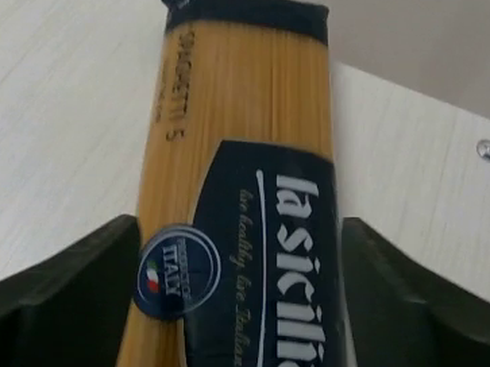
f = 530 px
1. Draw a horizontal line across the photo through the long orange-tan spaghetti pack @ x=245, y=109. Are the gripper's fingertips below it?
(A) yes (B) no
A
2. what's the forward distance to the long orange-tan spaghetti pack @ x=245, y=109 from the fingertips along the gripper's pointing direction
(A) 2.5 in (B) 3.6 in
A
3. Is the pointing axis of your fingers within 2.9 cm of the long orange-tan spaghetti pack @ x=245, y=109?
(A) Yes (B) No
A
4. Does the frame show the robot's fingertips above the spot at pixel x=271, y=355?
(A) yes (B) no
A
